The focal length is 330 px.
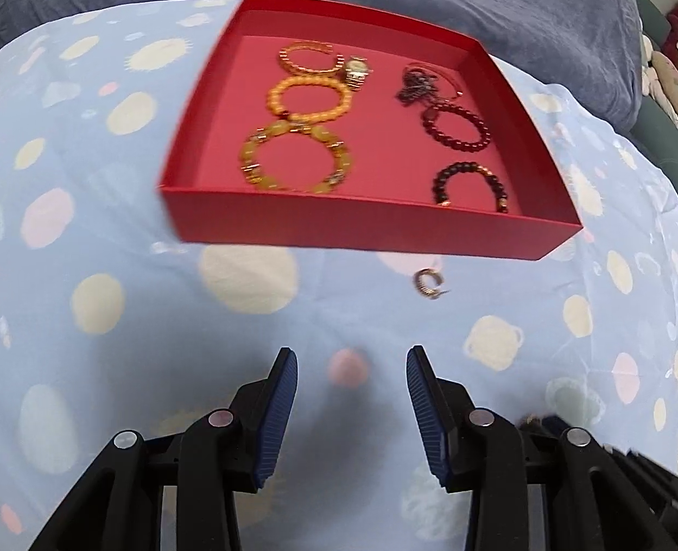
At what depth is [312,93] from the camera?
0.237 metres

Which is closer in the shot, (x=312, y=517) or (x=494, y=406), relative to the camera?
(x=312, y=517)

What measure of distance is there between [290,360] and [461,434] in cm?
6.5

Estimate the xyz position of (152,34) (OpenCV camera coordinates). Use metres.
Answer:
(-0.204, -0.257, 0.247)

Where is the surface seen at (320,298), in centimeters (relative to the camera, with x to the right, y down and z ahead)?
(-1.0, 1.2, 17.3)

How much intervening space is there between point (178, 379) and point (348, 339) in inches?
3.44

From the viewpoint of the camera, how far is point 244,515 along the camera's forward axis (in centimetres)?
12.2

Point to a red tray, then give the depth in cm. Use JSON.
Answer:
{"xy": [349, 227], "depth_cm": 16.4}

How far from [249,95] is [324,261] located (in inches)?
5.86

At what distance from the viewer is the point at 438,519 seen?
0.446 ft

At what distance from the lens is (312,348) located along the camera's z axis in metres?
0.162

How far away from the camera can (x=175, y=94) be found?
21.3cm

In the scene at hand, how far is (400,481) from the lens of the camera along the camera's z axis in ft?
0.467

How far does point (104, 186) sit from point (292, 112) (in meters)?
0.143

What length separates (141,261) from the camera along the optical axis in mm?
159

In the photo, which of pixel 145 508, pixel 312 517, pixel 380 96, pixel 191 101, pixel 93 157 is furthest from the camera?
pixel 380 96

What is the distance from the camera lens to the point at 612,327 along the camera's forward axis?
0.210 meters

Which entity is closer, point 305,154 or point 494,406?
point 494,406
